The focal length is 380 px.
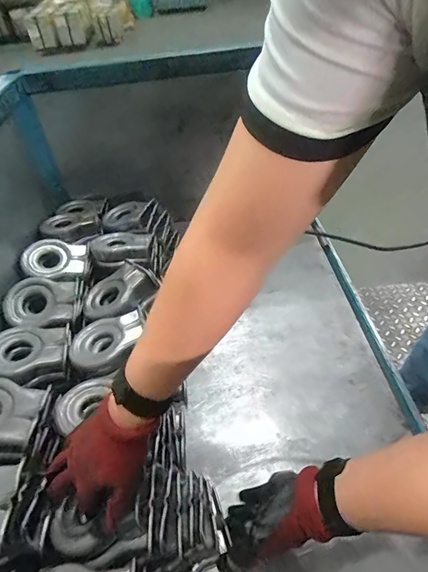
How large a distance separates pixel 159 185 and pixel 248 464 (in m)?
0.714

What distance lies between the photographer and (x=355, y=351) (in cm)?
70.9

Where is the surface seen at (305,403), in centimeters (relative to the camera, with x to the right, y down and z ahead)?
(15.4, 19.8, 64.0)

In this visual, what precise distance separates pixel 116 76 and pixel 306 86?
69.2 centimetres

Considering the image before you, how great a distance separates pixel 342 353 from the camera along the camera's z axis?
2.328ft

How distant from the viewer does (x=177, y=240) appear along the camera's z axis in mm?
898

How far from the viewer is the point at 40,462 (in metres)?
0.468

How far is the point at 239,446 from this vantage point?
59.4cm

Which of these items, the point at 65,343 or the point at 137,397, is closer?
the point at 137,397

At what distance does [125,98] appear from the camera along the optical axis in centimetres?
81.4

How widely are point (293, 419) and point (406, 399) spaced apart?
188mm

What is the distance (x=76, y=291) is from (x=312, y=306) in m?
0.464

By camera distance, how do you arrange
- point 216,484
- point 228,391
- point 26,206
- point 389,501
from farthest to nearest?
point 26,206 > point 228,391 > point 216,484 > point 389,501

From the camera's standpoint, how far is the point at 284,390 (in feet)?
2.162

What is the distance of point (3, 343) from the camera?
58.2 cm

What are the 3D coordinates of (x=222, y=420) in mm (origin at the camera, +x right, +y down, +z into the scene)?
(15, 221, 625)

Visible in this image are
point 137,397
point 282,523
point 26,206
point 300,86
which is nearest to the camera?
point 300,86

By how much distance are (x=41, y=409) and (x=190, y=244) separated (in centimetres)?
32.3

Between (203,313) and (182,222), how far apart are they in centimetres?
78.1

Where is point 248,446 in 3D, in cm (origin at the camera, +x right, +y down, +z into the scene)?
(5.4, 25.0, 59.3)

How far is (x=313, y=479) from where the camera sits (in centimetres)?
39.4

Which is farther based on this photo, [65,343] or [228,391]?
[228,391]

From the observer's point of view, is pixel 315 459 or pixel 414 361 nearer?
pixel 315 459
